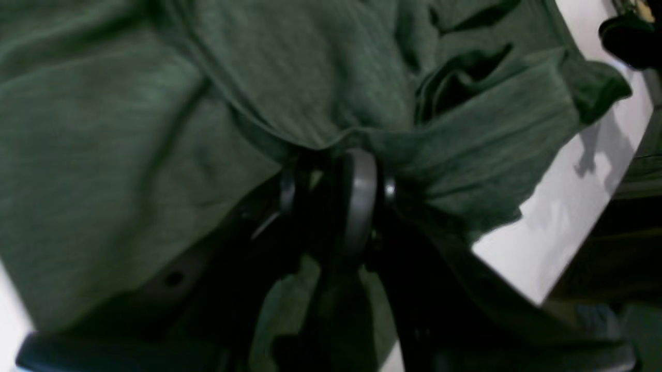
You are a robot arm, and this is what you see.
- Quick check: how far is pixel <572, 224> from pixel <548, 224>, in centimeters? No need to be exact. Answer in JSON.
- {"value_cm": 4}
- Based on this photo, what's the distance between pixel <511, 255> and pixel <595, 259>, in centimeters? No need to be exact. Answer in JSON.
- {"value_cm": 69}
- What's the camera's distance to pixel <565, 166>, in centimeters? No need to be exact. Answer in JSON.
- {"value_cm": 25}
- Between pixel <623, 192> and pixel <565, 166>, how far is it, in centimeters? No need to be exact. Answer in JSON.
- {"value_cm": 63}
